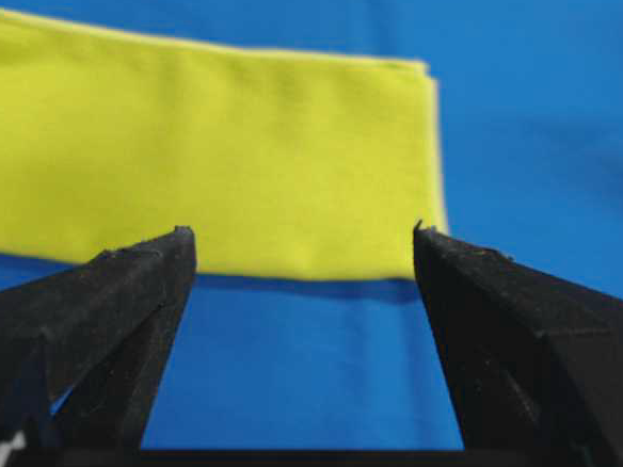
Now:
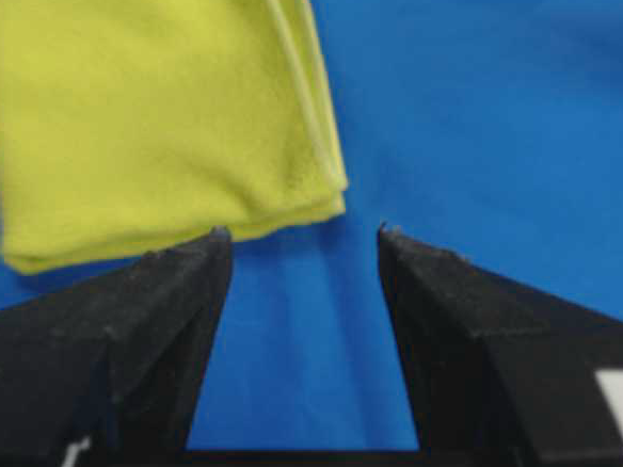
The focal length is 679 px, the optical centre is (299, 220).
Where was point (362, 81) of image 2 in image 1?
[446, 173]
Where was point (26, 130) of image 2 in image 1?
[186, 162]
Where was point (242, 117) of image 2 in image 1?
[353, 182]
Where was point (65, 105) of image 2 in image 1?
[219, 149]
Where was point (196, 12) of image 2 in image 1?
[331, 100]
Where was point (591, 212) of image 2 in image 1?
hidden
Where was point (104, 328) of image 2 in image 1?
on the gripper
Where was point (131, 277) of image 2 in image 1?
on the gripper
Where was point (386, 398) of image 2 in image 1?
[435, 424]
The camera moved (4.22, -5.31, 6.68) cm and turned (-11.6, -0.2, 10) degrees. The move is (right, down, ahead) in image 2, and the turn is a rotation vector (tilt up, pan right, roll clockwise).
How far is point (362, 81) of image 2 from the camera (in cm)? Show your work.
Same point in image 1: (446, 173)
Lens distortion: small
Corrected for the turn = (446, 173) rotated by (11.6, 0.2, -10) degrees = (431, 5)
Parallax in y = 5 - 81 = -76 px
Pixels from centre = 5 - 220 = -215 px
Depth = (focal length × move down - pixels from centre × move ahead) / parallax = (679 × (-5.31) - (-215) × 6.68) / (-76) = (-3605.49 - (-1436.2)) / (-76) = -2169.29 / (-76) = 28.5 cm
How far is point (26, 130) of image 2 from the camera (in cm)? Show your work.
Same point in image 1: (186, 162)
Lens distortion: small
Corrected for the turn = (186, 162) rotated by (11.6, 0.2, -10) degrees = (164, 41)
Parallax in x = 164 - 26 = 138 px
Pixels from centre = 164 - 299 = -135 px
Depth = (focal length × move right - pixels from centre × move ahead) / parallax = (679 × 4.22 - (-135) × 6.68) / 138 = (2865.38 - (-901.8)) / 138 = 3767.18 / 138 = 27.3 cm
